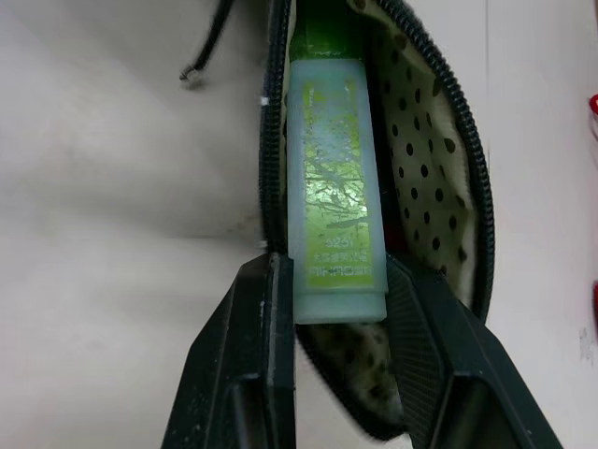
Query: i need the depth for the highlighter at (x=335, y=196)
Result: Roughly 9.2 centimeters from the viewpoint.
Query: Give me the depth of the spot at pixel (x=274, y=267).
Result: It's about 8.2 centimeters away.
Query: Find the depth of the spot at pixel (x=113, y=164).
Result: Its depth is about 14.3 centimeters.
